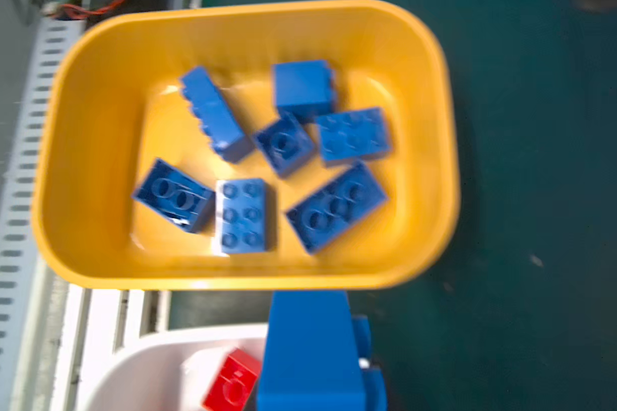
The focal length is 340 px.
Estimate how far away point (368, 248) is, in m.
0.238
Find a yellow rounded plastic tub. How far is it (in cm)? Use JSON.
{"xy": [120, 119], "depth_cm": 26.3}
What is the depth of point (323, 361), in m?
0.071
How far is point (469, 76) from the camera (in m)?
0.266
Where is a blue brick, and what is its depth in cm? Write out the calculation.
Pixel: (171, 192)
Endpoints: (146, 176), (209, 217)
Apparent span = √((209 - 146)² + (217 - 176)²) = 75 px
True span ≈ 5.4 cm
Depth = focal length × true span / apparent span = 340 × 5.4 / 75 = 24.5 cm
